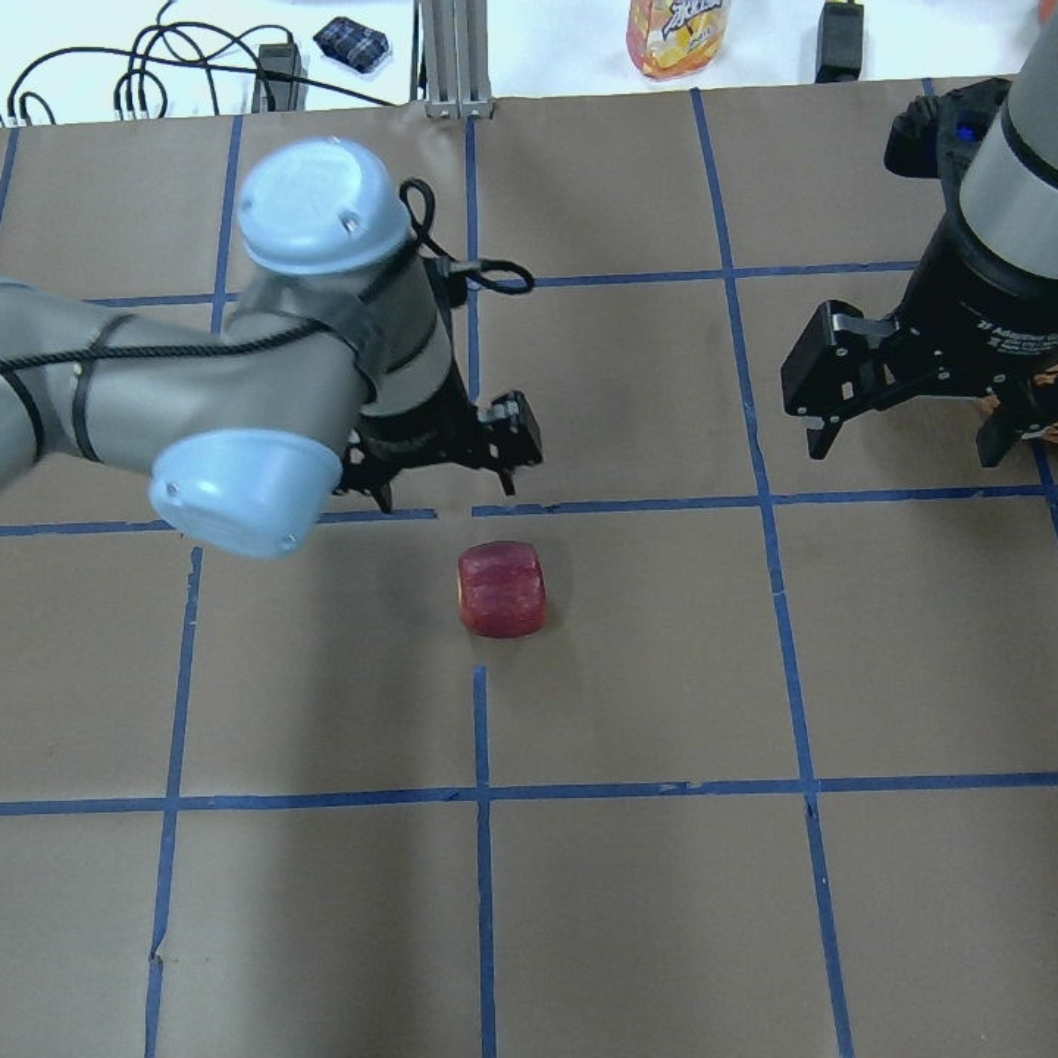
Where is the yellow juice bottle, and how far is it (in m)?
(666, 38), 1.139 m
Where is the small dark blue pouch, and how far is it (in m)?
(360, 47), 1.204 m
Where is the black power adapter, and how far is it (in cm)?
(839, 27), 118.2 cm
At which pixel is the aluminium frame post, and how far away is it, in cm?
(453, 34), 97.2 cm
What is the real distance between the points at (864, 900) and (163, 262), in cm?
83.8
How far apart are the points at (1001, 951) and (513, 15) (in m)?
1.095
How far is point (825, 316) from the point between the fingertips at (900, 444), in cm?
11.8
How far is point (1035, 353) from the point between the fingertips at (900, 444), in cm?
13.4
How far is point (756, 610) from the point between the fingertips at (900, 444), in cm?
29.0
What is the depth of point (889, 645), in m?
0.816
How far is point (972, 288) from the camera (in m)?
0.418
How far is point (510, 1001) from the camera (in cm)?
72.0
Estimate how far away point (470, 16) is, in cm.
95.4
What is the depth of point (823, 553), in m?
0.852
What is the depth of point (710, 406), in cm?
91.1
